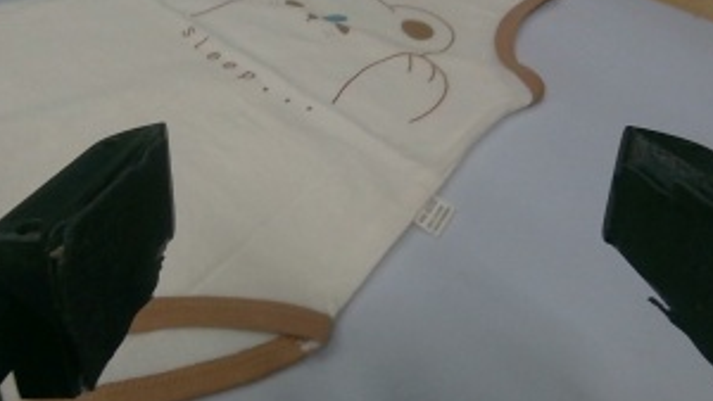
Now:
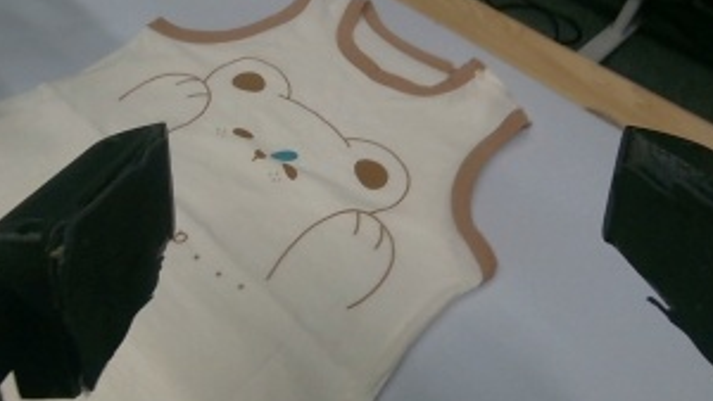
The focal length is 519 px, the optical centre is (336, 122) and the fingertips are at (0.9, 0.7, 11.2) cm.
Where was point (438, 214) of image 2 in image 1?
[485, 56]
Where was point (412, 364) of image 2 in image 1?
[476, 156]
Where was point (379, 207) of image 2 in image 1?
[428, 51]
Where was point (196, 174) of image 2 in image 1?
[255, 32]
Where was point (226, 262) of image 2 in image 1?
[293, 91]
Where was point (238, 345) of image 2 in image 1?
[314, 147]
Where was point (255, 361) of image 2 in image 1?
[331, 158]
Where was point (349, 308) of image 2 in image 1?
[412, 121]
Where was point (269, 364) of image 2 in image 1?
[344, 159]
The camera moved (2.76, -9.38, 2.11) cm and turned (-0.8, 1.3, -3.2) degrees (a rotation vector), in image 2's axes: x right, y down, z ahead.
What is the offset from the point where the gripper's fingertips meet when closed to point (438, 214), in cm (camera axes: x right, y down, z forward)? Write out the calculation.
Match in image 1: (485, 56)
Lens distortion: small
Without the rotation = (485, 56) rotated by (0.8, -1.3, 3.2) degrees = (476, 57)
Shift in y = 57 − 214 = -157 px
Pixels from centre = 57 − 122 = -65 px
Depth = (focal length × move down − pixels from centre × move ahead) ÷ shift = (519 × (-9.38) − (-65) × 2.11) ÷ (-157) = (-4868.22 − (-137.15)) ÷ (-157) = -4731.07 ÷ (-157) = 30.1 cm
Right of the camera = (x − centre x) × depth ÷ focal length = (438 − 336) × 30.1 ÷ 519 = 5.9 cm
Down from the camera = (y − centre y) × depth ÷ focal length = (214 − 122) × 30.1 ÷ 519 = 5.3 cm
From the fingertips = (right, down, depth) − fingertips = (5.9, 5.3, 30.1) − (0.9, 0.7, 11.2) = (5.0, 4.6, 18.9) cm
Between the fingers? no
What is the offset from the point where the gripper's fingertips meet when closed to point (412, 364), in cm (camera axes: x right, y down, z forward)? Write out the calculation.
Match in image 1: (476, 156)
Lens distortion: small
Without the rotation = (476, 156) rotated by (0.8, -1.3, 3.2) degrees = (461, 156)
Shift in y = 156 − 364 = -208 px
Pixels from centre = 156 − 122 = 34 px
Depth = (focal length × move down − pixels from centre × move ahead) ÷ shift = (519 × (-9.38) − 34 × 2.11) ÷ (-208) = (-4868.22 − 71.74) ÷ (-208) = -4939.96 ÷ (-208) = 23.7 cm
Right of the camera = (x − centre x) × depth ÷ focal length = (412 − 336) × 23.7 ÷ 519 = 3.5 cm
Down from the camera = (y − centre y) × depth ÷ focal length = (364 − 122) × 23.7 ÷ 519 = 11.1 cm
From the fingertips = (right, down, depth) − fingertips = (3.5, 11.1, 23.7) − (0.9, 0.7, 11.2) = (2.6, 10.4, 12.5) cm
Between the fingers? no
